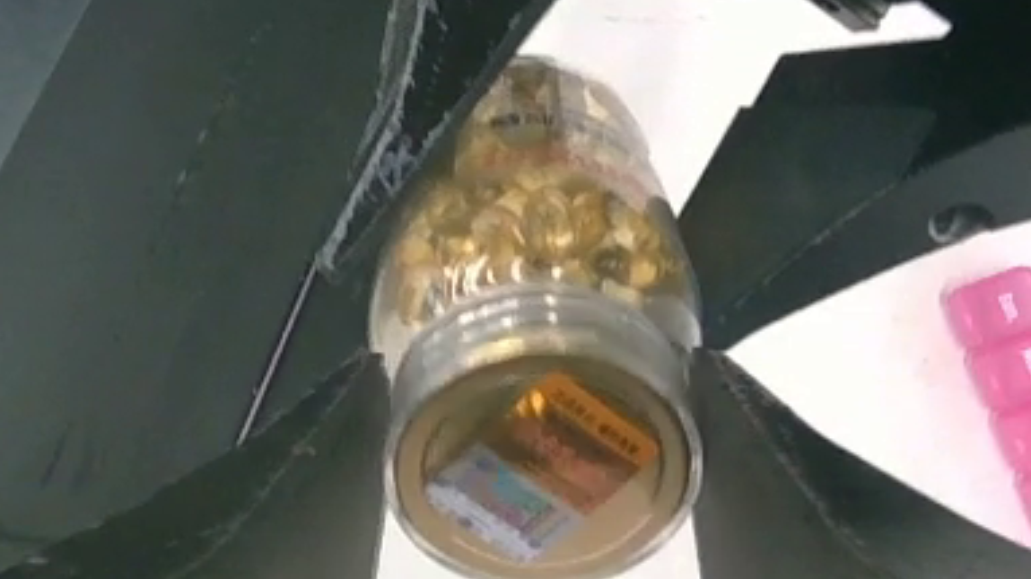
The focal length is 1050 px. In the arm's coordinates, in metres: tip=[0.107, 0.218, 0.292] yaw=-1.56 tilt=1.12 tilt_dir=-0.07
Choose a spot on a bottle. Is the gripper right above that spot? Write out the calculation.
Bottle: pixel (537, 311)
Where the gripper would land: (534, 382)
Error right in the picture ~ -0.003 m
Error up in the picture ~ 0.007 m
Picture right, in the arm's axes = (cos(yaw), sin(yaw)) = (cos(-1.56), sin(-1.56)) = (0.011, -1.000)
Picture up, in the arm's axes = (-sin(yaw), cos(yaw)) = (1.000, 0.011)
Move = error right * picture right + error up * picture up = -0.003 * (0.011, -1.000) + 0.007 * (1.000, 0.011) = (0.007, 0.003) m
Goal = tip + move = (0.107, 0.218) + (0.007, 0.003) = (0.114, 0.221) m
Distance to move = sqrt(0.007**2 + 0.003**2) = 0.008 m
Lined up (within 0.02 m)? 0.008 < 0.02, so yes
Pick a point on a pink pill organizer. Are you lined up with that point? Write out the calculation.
Pink pill organizer: pixel (1021, 367)
Where the gripper would land: (534, 382)
Error right in the picture ~ 0.252 m
Error up in the picture ~ 0.041 m
Picture right, in the arm's axes = (cos(yaw), sin(yaw)) = (cos(-1.56), sin(-1.56)) = (0.011, -1.000)
Picture up, in the arm's axes = (-sin(yaw), cos(yaw)) = (1.000, 0.011)
Move = error right * picture right + error up * picture up = 0.252 * (0.011, -1.000) + 0.041 * (1.000, 0.011) = (0.044, -0.252) m
Goal = tip + move = (0.107, 0.218) + (0.044, -0.252) = (0.151, -0.034) m
Distance to move = sqrt(0.044**2 + (-0.252)**2) = 0.256 m
Lined up (within 0.02 m)? 0.256 >= 0.02, so no
